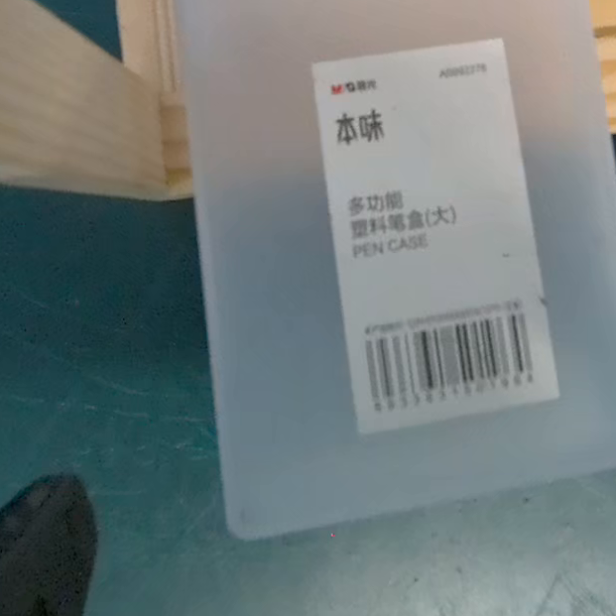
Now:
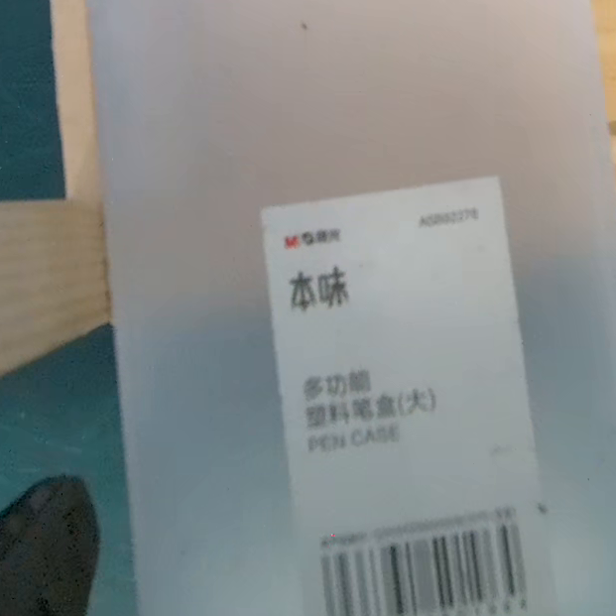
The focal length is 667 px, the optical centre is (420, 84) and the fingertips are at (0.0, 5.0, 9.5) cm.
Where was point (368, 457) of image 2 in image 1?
[402, 260]
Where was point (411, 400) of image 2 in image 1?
[436, 214]
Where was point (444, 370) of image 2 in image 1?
[462, 191]
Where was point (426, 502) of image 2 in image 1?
[449, 296]
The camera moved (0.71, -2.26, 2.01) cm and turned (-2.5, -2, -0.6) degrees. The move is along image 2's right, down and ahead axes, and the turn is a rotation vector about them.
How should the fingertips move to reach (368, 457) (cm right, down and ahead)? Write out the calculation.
In image 1: (402, 260)
Lens distortion: small
Corrected for the turn = (402, 260) rotated by (2.5, 2, 0.6) degrees = (424, 229)
Parallax in y = 229 − 457 = -228 px
Pixels from centre = 229 − 84 = 145 px
Depth = (focal length × move down − pixels from centre × move ahead) ÷ parallax = (667 × (-2.26) − 145 × 2.01) ÷ (-228) = (-1507.42 − 291.45) ÷ (-228) = -1798.87 ÷ (-228) = 7.9 cm
Right of the camera ≈ -0.6 cm
Down from the camera ≈ 4.1 cm
From the fingertips = (right, down, depth) − fingertips = (-0.6, 4.1, 7.9) − (0.0, 5.0, 9.5) = (-0.6, -0.9, -1.6) cm
If I closed now, would that point be between the fingertips? maybe
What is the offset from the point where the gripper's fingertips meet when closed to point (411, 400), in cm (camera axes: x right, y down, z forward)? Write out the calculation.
In image 1: (436, 214)
Lens distortion: small
Corrected for the turn = (436, 214) rotated by (2.5, 2, 0.6) degrees = (458, 184)
Parallax in y = 184 − 400 = -216 px
Pixels from centre = 184 − 84 = 100 px
Depth = (focal length × move down − pixels from centre × move ahead) ÷ parallax = (667 × (-2.26) − 100 × 2.01) ÷ (-216) = (-1507.42 − 201) ÷ (-216) = -1708.42 ÷ (-216) = 7.9 cm
Right of the camera ≈ -0.1 cm
Down from the camera ≈ 3.5 cm
From the fingertips = (right, down, depth) − fingertips = (-0.1, 3.5, 7.9) − (0.0, 5.0, 9.5) = (-0.1, -1.5, -1.6) cm
If I closed now, would that point be between the fingertips? no
